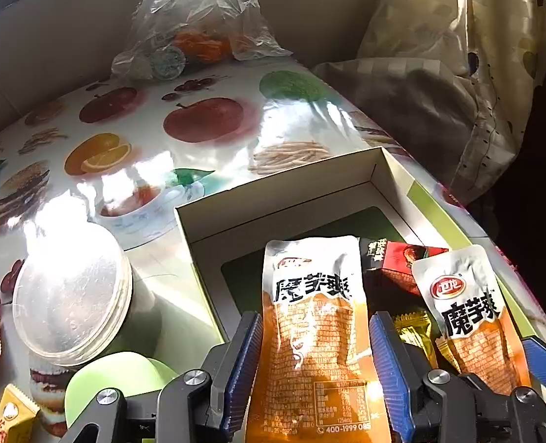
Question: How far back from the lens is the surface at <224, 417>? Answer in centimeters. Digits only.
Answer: 6.6

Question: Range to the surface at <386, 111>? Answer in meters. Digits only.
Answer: 0.486

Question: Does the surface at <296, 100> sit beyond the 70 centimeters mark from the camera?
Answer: No

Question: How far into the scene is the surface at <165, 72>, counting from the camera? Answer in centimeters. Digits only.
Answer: 35.2

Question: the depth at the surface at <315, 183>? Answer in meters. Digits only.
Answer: 0.201

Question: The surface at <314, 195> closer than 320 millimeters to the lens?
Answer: Yes

